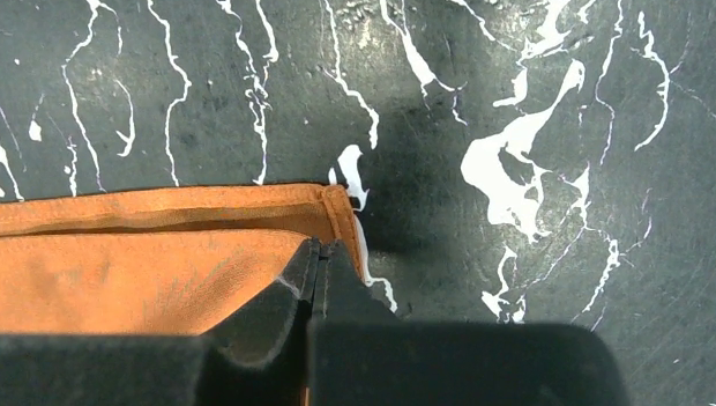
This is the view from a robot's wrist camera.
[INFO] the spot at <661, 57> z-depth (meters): 0.147
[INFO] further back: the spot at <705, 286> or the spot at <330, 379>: spot at <705, 286>
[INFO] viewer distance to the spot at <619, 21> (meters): 0.146
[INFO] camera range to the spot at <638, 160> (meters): 0.157
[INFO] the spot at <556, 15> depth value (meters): 0.148
